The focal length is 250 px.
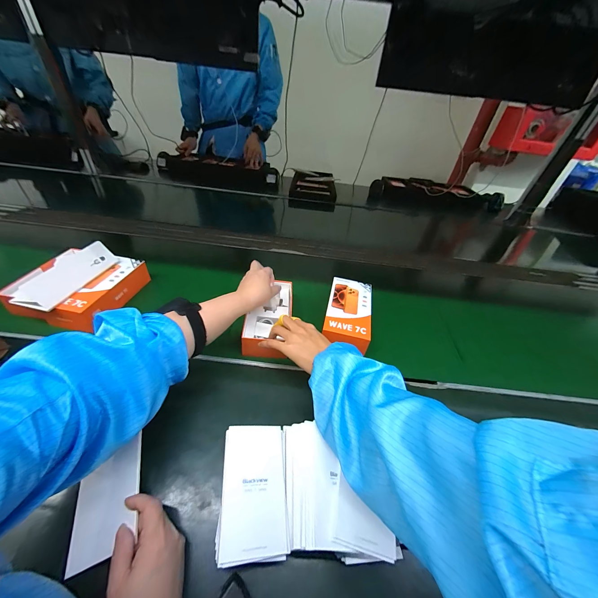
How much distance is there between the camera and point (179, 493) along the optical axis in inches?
12.47

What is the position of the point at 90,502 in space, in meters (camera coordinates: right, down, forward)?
(-0.244, 0.238, 0.294)

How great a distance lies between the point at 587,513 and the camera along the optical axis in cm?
10.8

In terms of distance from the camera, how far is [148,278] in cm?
60.3

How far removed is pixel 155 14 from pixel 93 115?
2.881ft

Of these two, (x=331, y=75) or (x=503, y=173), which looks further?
(x=503, y=173)

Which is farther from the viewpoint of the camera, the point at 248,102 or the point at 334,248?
the point at 248,102

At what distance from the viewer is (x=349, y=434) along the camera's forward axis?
27.2 centimetres

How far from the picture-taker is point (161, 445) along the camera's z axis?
341 millimetres

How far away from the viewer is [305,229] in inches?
54.09

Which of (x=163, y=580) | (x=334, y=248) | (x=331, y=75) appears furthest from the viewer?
(x=331, y=75)

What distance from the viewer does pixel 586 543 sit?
10.4cm

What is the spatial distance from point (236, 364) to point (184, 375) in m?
0.121

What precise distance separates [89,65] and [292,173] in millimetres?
1146

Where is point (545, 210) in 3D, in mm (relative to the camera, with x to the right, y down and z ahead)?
(1520, -547, 1552)

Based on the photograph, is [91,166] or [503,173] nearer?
[91,166]

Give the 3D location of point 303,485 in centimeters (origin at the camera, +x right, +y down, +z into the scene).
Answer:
(0.6, 22.1, 29.9)

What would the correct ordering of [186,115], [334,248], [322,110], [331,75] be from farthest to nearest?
[186,115] > [322,110] > [331,75] > [334,248]

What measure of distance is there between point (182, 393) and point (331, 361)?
0.253 meters

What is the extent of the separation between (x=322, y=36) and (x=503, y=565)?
1.250m

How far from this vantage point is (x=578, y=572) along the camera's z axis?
3.95 inches

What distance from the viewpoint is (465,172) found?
2.100 metres

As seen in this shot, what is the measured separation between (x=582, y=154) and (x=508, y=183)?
1.316 ft
